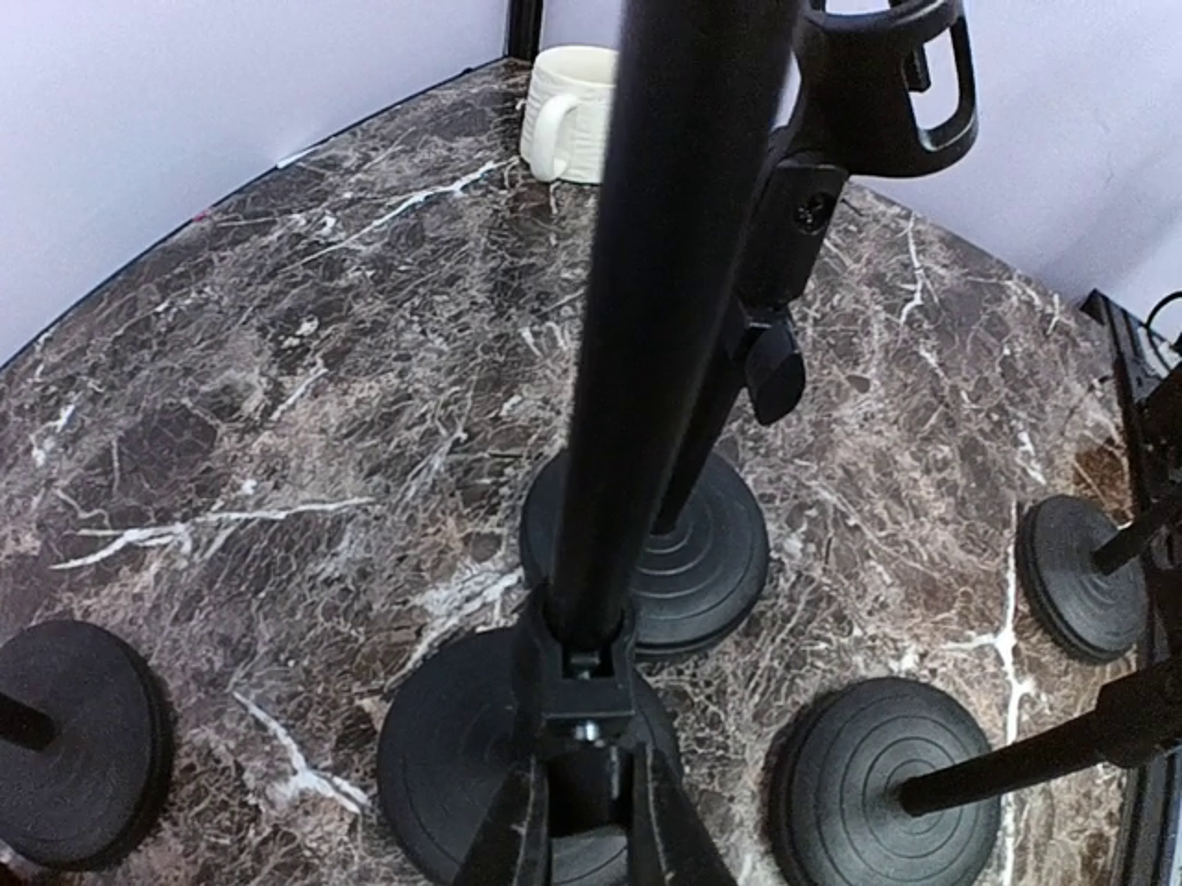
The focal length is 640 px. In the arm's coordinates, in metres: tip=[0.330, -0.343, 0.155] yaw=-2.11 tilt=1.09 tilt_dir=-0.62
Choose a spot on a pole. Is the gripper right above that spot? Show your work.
Pole: pixel (704, 63)
Going straight down, the gripper lands at: (536, 829)
Offset right in the picture ≈ -0.006 m, ignoring height (the point only appears right of the landing spot because of the viewpoint)
Offset up in the picture ≈ 0.027 m
Picture right, in the arm's axes = (cos(yaw), sin(yaw)) = (cos(-2.11), sin(-2.11)) = (-0.513, -0.858)
Picture up, in the arm's axes = (-sin(yaw), cos(yaw)) = (0.858, -0.513)
Move = offset right * picture right + offset up * picture up = -0.006 * (-0.513, -0.858) + 0.027 * (0.858, -0.513) = (0.026, -0.009) m
Target = tip + move = (0.330, -0.343) + (0.026, -0.009) = (0.356, -0.352) m
Length of the move = sqrt(0.026^2 + (-0.009)^2) = 0.028 m
Lined up (within 0.02 m)? 0.028 >= 0.02, so no
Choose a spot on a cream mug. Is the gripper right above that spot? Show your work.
Cream mug: pixel (573, 83)
Going straight down, the gripper lands at: (536, 829)
Offset right in the picture ≈ 0.005 m
Offset up in the picture ≈ 0.426 m
Picture right, in the arm's axes = (cos(yaw), sin(yaw)) = (cos(-2.11), sin(-2.11)) = (-0.513, -0.858)
Picture up, in the arm's axes = (-sin(yaw), cos(yaw)) = (0.858, -0.513)
Move = offset right * picture right + offset up * picture up = 0.005 * (-0.513, -0.858) + 0.426 * (0.858, -0.513) = (0.363, -0.223) m
Target = tip + move = (0.330, -0.343) + (0.363, -0.223) = (0.693, -0.566) m
Length of the move = sqrt(0.363^2 + (-0.223)^2) = 0.426 m
Lined up (within 0.02 m)? 0.426 >= 0.02, so no
